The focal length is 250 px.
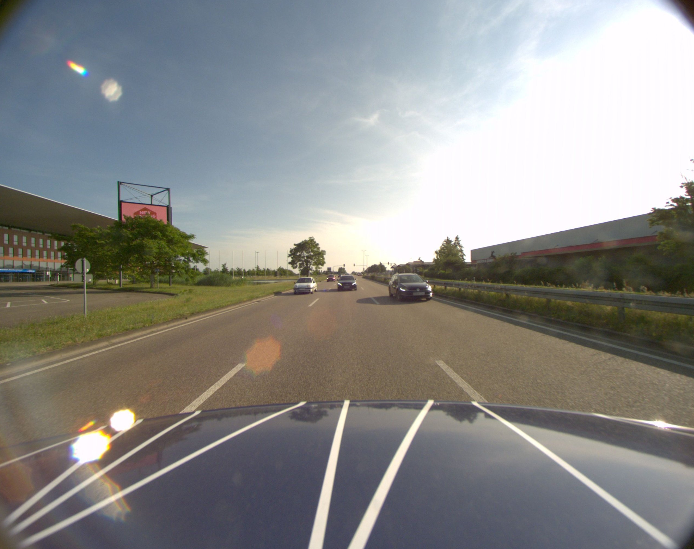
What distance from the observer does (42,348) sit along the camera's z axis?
18.2 ft

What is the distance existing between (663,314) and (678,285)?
2802 centimetres

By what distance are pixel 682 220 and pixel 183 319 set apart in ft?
122

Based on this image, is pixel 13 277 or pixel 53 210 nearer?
pixel 53 210

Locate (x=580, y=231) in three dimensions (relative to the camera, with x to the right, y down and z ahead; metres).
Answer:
(38.61, -7.13, 40.98)

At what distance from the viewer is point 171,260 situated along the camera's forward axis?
3084 centimetres

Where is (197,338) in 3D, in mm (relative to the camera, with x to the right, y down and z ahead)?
(-4237, 1803, 7011)

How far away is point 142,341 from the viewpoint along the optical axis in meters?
6.83

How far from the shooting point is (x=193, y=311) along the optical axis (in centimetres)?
1169

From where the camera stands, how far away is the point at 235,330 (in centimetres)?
782

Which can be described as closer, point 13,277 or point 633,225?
point 633,225

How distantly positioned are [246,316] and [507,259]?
5290 cm

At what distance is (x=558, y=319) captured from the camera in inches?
266

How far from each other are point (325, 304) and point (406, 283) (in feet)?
16.9

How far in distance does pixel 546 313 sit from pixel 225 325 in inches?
406

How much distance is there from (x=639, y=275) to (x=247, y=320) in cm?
3515

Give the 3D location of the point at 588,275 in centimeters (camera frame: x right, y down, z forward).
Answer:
(2836, 10, 2907)

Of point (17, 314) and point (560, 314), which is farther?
point (17, 314)

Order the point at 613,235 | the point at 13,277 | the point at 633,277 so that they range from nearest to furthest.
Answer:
the point at 633,277
the point at 613,235
the point at 13,277

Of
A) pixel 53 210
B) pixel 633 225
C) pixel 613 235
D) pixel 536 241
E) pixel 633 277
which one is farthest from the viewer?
pixel 53 210

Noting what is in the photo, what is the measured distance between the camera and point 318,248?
72.9 metres

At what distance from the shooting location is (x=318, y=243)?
7185 centimetres

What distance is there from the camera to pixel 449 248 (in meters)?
77.3
